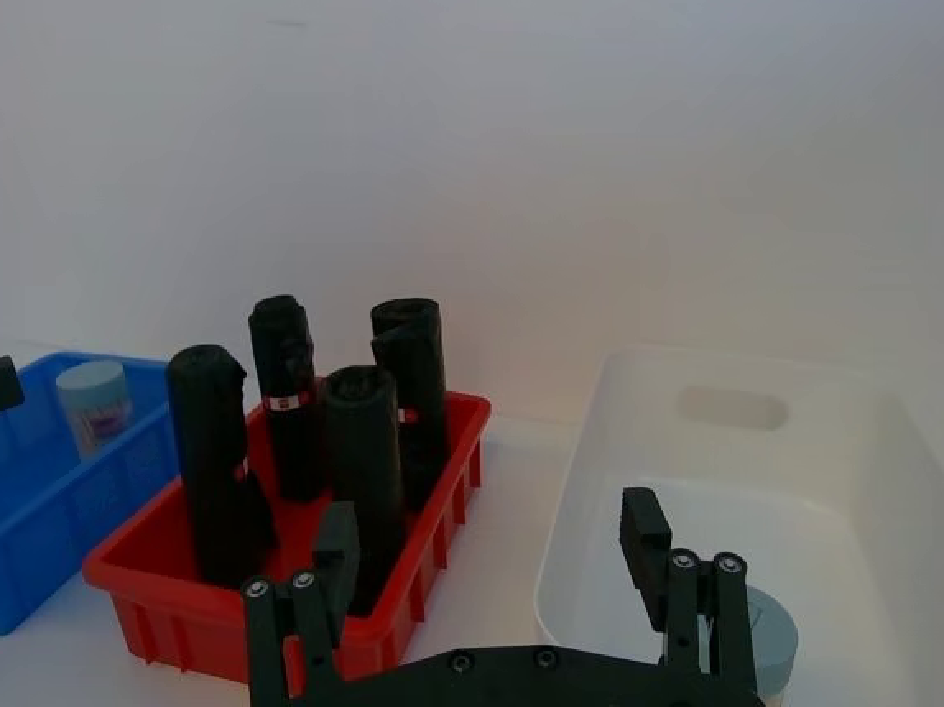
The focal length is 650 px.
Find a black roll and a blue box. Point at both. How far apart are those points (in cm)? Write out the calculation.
Black roll: pixel (231, 517), depth ≈ 39.2 cm
Blue box: pixel (33, 508), depth ≈ 39.2 cm
Gap across the image ≈ 12.1 cm
Depth gap = 39.2 − 39.2 = 0.0 cm
Straight-line distance = √(gap across the image² + depth gap²) = √(12.1² + 0.0²) = 12.1 cm
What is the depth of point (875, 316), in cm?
49.6
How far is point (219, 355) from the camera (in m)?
0.374
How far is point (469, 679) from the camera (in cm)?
10.8
